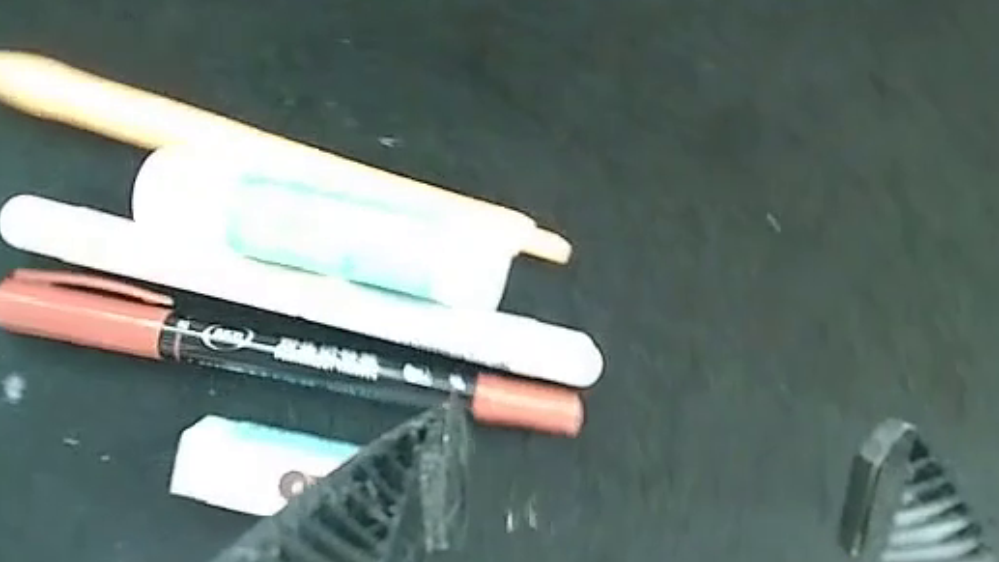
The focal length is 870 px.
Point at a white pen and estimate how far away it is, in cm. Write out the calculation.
Location: (68, 232)
Opposite edges: (1, 216), (601, 365)
Size in pixels = √((601 - 1)² + (365 - 216)²) = 618 px
Real size ≈ 15.2 cm
Distance = focal length × real size / size in pixels = 870 × 15.2 / 618 = 21.4 cm
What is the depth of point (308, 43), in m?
0.229
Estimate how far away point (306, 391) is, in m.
0.228
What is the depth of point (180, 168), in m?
0.208
